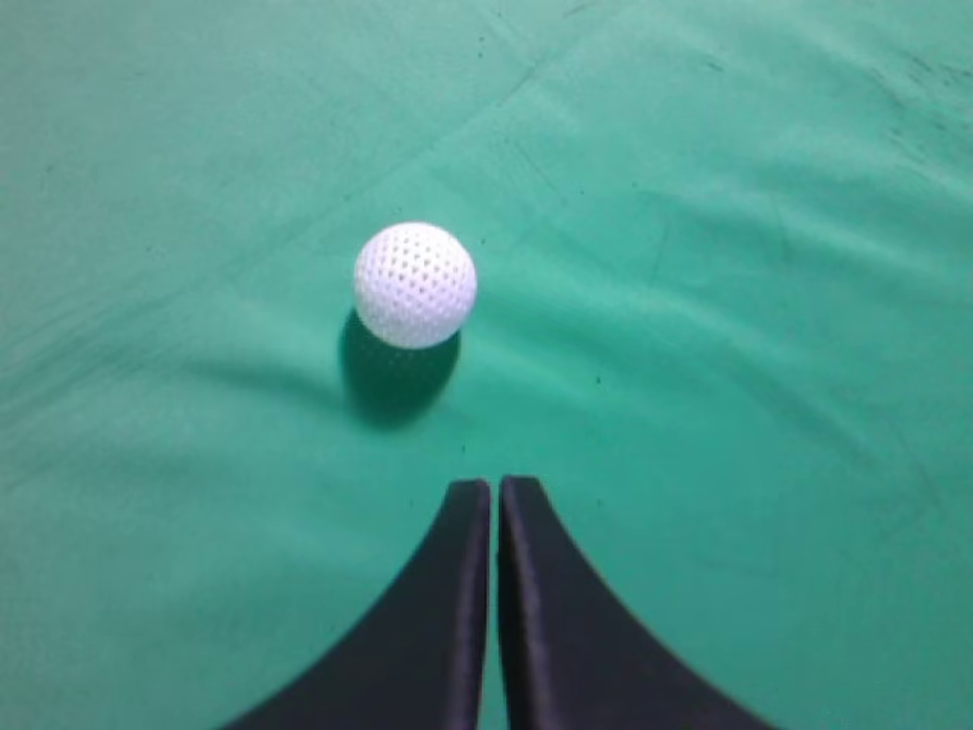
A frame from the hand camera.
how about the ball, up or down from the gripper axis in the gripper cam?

up

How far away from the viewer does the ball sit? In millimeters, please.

222 mm

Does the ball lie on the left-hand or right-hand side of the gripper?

left

